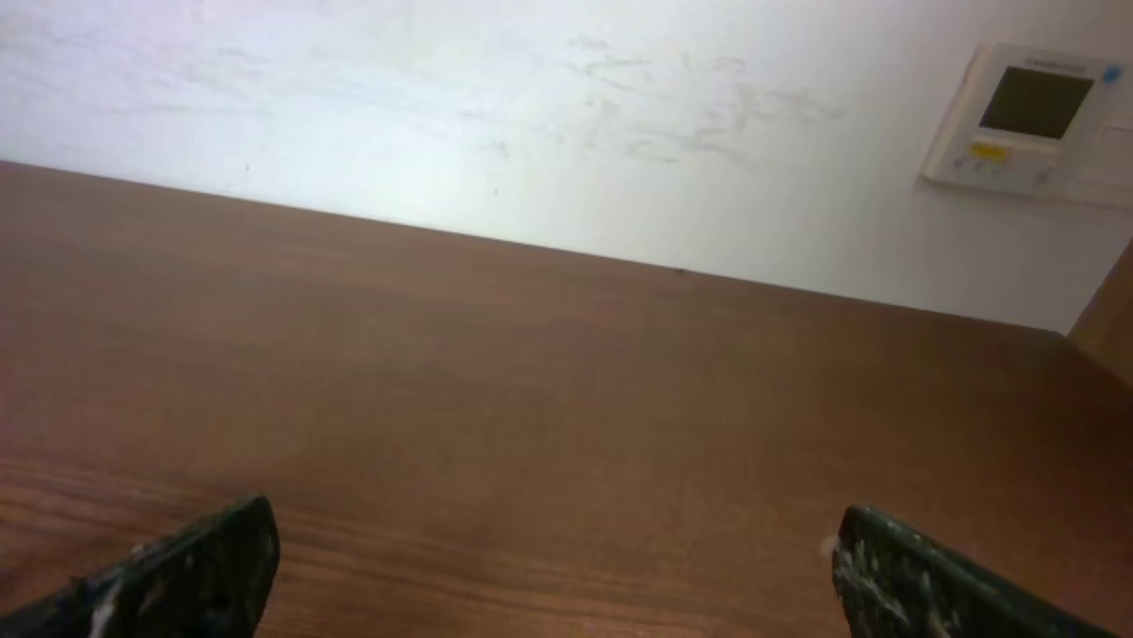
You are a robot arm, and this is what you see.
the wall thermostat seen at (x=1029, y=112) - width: 5.3 inches
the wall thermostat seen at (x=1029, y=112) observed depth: 20.7 inches
